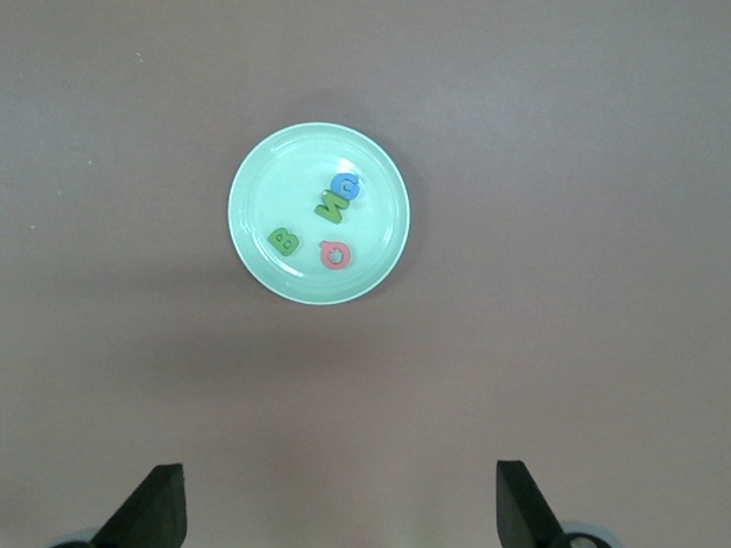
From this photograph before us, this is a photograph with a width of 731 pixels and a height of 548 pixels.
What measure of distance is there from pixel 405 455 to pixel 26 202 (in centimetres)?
53.9

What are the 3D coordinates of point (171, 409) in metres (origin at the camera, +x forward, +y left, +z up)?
(0.651, 0.239, -0.168)

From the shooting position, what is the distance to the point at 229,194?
0.60 m

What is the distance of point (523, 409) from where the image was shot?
63.5 cm

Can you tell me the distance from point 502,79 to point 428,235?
18.6 cm

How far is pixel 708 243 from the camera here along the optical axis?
591mm

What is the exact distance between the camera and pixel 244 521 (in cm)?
67.5

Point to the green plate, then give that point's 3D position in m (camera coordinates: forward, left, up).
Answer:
(254, 175), at (0.584, 0.122, 0.109)

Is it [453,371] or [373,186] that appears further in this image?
[453,371]

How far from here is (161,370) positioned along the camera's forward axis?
0.64 m

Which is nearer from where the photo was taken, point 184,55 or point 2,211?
point 184,55

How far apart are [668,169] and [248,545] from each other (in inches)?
27.01

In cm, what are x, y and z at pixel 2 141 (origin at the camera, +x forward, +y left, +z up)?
(60.0, 41.0, 15.0)

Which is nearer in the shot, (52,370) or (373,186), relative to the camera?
(373,186)

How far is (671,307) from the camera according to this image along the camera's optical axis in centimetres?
60.6

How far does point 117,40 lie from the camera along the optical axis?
57.6cm

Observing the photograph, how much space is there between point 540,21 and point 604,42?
0.239 ft

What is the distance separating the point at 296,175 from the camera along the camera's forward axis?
592 millimetres
